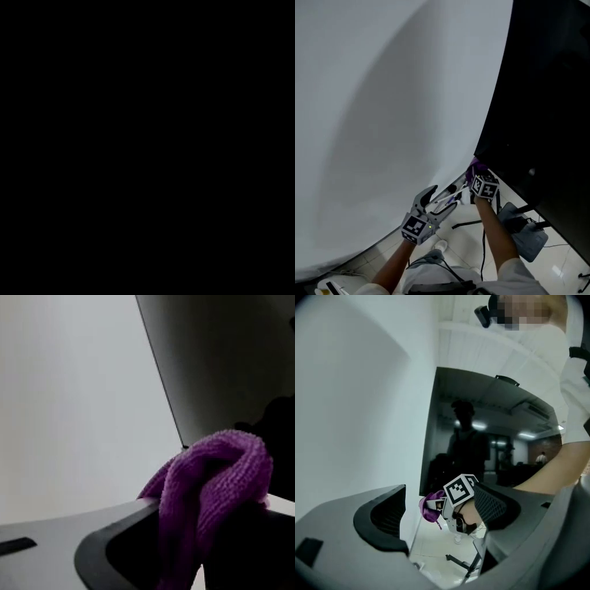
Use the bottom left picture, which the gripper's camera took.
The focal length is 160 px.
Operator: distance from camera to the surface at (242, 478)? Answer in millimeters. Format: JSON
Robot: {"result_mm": 66}
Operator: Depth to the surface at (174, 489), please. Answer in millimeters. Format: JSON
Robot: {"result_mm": 84}
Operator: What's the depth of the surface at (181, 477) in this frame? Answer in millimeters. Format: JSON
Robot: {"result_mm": 84}
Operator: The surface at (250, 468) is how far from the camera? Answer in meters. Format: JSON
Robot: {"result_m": 0.065}
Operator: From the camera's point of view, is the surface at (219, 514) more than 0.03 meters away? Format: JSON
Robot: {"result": true}
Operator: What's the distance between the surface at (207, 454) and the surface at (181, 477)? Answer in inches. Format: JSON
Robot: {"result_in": 0.7}
